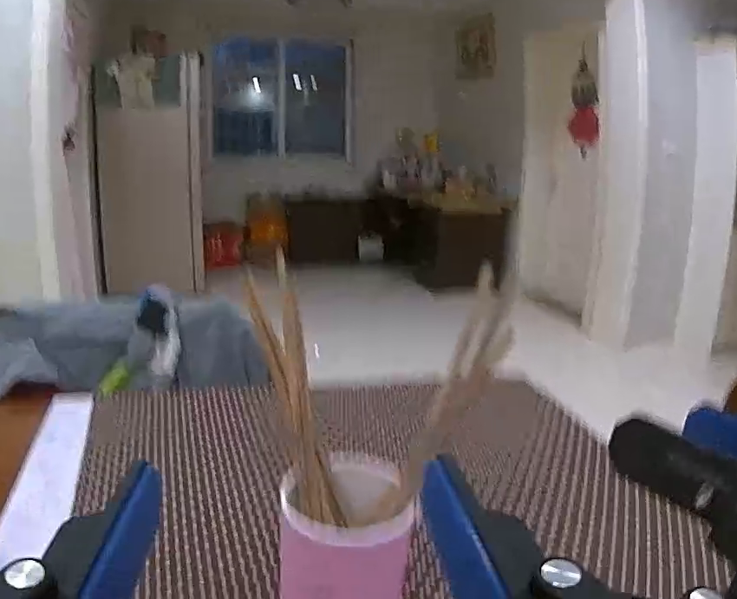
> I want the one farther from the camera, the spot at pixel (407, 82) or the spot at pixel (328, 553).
the spot at pixel (407, 82)
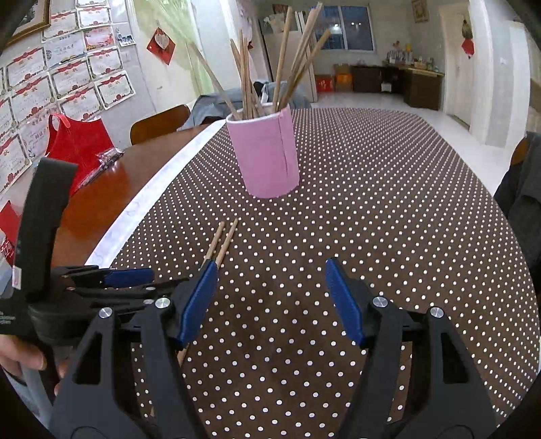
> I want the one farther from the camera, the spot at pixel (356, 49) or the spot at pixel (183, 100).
the spot at pixel (356, 49)
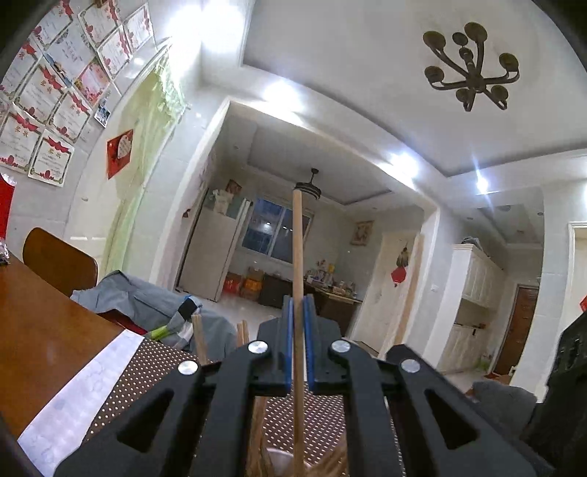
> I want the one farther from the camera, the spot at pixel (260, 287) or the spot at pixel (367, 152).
the spot at pixel (260, 287)
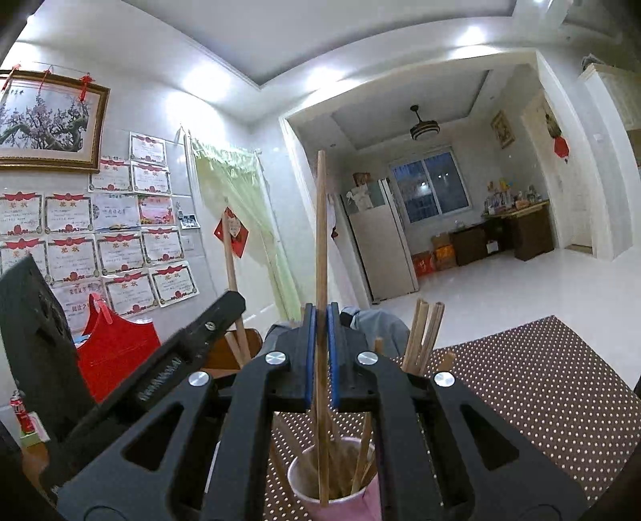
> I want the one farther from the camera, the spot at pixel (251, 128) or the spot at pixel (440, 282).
the spot at pixel (440, 282)
